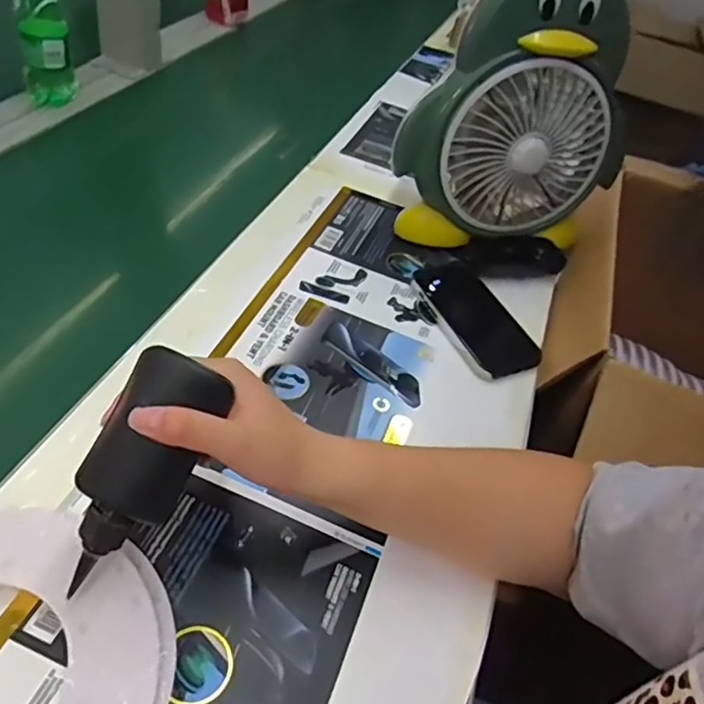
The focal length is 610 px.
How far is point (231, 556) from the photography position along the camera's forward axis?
1.354ft

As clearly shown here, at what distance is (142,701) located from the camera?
1.098 feet

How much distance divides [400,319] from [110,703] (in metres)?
0.402

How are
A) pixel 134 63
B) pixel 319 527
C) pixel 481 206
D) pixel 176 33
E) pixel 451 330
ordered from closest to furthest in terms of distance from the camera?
pixel 319 527, pixel 451 330, pixel 481 206, pixel 134 63, pixel 176 33

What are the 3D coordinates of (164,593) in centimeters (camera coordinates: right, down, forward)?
(-11.7, 15.1, 38.3)

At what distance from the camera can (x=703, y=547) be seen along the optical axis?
12.36 inches

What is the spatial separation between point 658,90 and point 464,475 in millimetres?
2140

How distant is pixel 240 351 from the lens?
1.810ft

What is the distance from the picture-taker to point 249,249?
0.648m

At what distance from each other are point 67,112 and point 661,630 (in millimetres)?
852

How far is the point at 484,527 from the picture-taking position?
403 millimetres

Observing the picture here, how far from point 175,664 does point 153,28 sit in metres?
0.877

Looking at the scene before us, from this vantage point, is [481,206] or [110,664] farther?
[481,206]

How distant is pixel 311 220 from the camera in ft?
2.305

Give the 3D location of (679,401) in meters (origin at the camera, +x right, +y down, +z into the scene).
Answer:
(0.278, 0.042, 0.521)

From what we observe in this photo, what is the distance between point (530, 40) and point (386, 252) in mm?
250

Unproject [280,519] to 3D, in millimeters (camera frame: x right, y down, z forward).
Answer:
(-51, 120, 438)

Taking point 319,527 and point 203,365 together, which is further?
point 319,527

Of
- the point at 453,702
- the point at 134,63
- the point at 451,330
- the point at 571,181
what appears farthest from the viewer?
the point at 134,63

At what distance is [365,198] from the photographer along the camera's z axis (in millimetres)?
759

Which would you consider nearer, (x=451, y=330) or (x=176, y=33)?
(x=451, y=330)

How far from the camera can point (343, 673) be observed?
37.9 centimetres

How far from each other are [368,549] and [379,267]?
0.327 m
